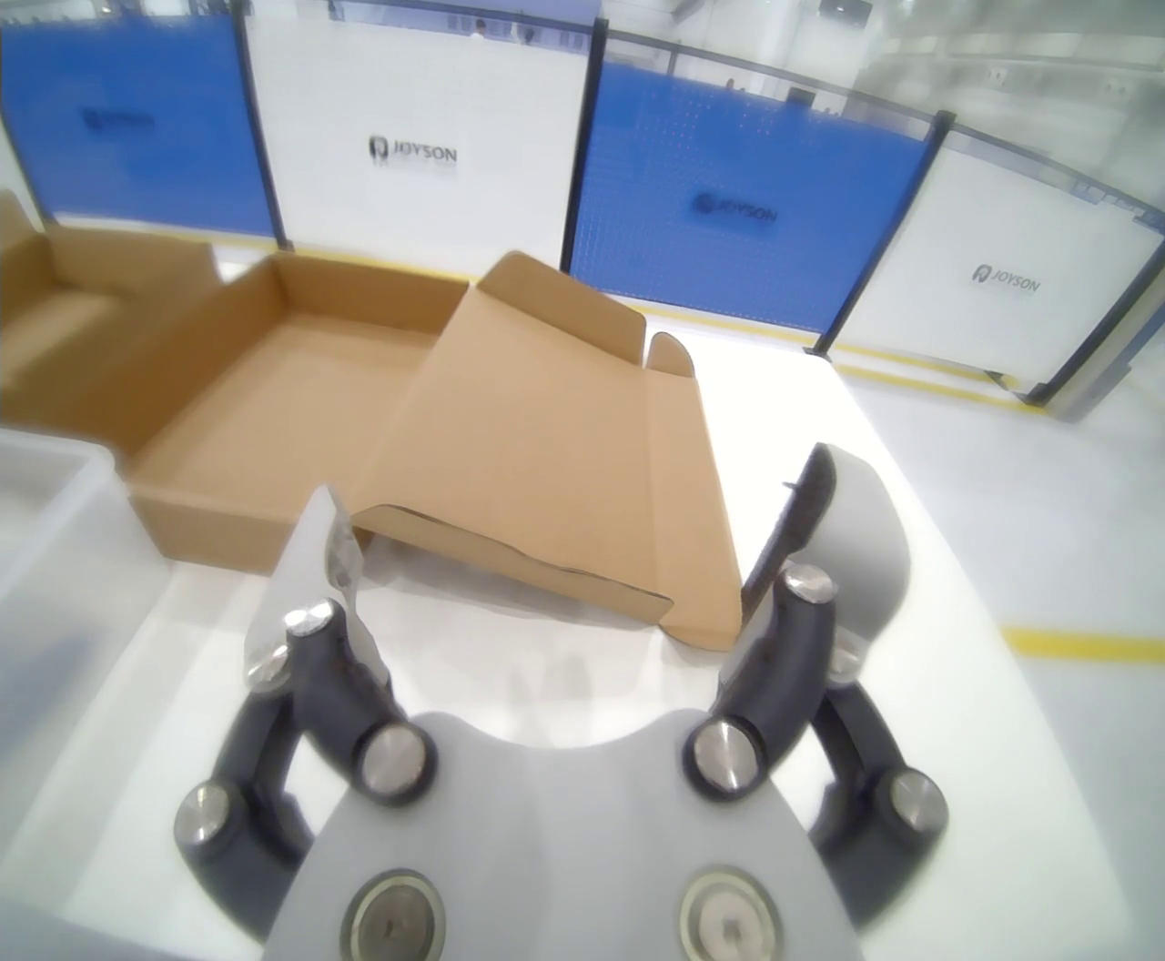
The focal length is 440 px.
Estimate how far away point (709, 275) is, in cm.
226.2
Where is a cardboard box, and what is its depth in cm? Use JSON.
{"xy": [495, 425], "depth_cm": 32.8}
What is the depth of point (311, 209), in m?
2.181
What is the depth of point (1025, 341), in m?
2.359
